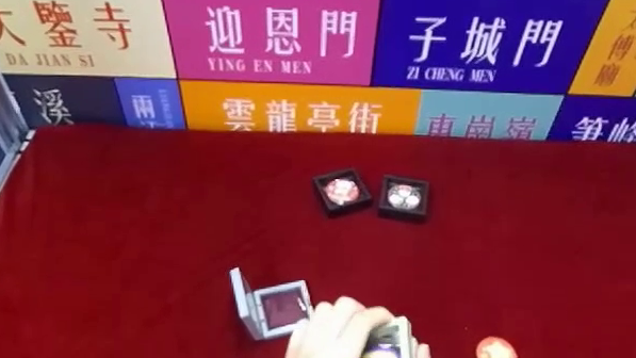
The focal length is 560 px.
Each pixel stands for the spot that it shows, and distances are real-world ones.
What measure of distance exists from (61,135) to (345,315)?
68.5cm

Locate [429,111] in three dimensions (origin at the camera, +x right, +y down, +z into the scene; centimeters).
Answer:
(18.4, -11.0, 94.6)

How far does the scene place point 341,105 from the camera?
938 millimetres

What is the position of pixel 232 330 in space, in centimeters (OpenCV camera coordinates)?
(-10.7, 18.8, 68.3)

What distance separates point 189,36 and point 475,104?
465 mm

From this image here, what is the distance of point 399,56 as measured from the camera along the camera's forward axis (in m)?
0.875

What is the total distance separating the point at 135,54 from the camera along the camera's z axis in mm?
884

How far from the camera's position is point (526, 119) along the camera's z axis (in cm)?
95.3

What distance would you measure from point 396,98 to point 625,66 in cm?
34.4

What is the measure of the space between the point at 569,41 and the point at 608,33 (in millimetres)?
51

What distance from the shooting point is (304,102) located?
93.8cm

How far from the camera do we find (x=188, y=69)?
902mm

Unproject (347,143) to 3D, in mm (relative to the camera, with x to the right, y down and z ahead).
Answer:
(49, -57, 946)

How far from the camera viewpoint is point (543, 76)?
0.890 m

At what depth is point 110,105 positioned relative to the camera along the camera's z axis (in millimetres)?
959

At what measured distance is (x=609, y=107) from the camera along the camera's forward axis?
933mm
